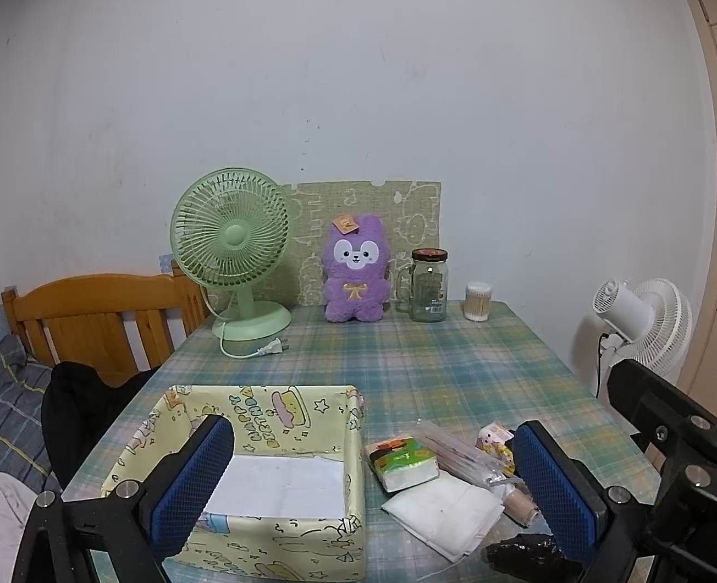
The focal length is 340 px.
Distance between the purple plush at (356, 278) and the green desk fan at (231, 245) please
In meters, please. around 0.251 meters
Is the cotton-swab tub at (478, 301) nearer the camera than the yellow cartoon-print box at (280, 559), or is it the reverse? the yellow cartoon-print box
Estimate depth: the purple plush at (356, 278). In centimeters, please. around 66.2 centimeters
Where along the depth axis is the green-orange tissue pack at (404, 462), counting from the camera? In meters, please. around 0.271 meters
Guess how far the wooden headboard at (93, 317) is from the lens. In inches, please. around 29.8 inches
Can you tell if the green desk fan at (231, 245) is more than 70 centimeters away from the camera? nope
